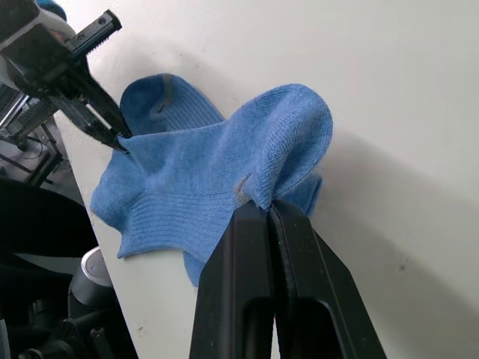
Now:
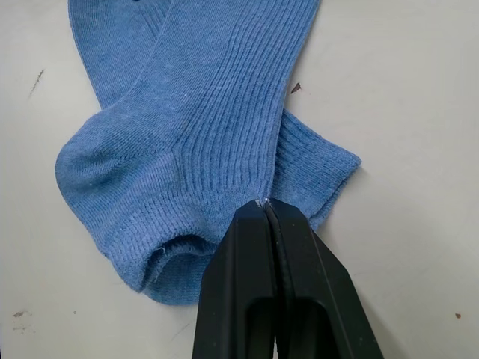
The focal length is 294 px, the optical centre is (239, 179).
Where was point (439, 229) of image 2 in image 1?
[379, 212]
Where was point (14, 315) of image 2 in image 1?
[139, 329]
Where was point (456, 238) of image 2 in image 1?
[392, 215]
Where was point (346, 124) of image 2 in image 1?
hidden
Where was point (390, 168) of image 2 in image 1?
[338, 178]
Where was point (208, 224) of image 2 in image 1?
hidden
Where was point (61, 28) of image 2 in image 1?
hidden
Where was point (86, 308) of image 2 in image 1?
[175, 317]
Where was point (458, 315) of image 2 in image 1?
[400, 269]
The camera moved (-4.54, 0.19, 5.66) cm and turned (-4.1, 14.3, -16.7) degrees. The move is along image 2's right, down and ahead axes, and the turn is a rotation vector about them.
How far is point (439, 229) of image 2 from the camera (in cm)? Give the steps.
In image 1: (379, 212)
Lens distortion: small
Without the rotation = (379, 212) rotated by (4.1, -14.3, 16.7) degrees = (286, 215)
Parallax in x = 286 − 439 = -153 px
Pixels from centre = 286 − 239 = 47 px
Depth = (focal length × move right − pixels from centre × move ahead) / parallax = (294 × (-4.54) − 47 × 5.66) / (-153) = (-1334.76 − 266.02) / (-153) = -1600.78 / (-153) = 10.5 cm
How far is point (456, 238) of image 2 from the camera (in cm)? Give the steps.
In image 1: (392, 215)
Lens distortion: small
Without the rotation = (392, 215) rotated by (4.1, -14.3, 16.7) degrees = (296, 220)
Parallax in x = 296 − 456 = -160 px
Pixels from centre = 296 − 239 = 57 px
Depth = (focal length × move right − pixels from centre × move ahead) / parallax = (294 × (-4.54) − 57 × 5.66) / (-160) = (-1334.76 − 322.62) / (-160) = -1657.38 / (-160) = 10.4 cm
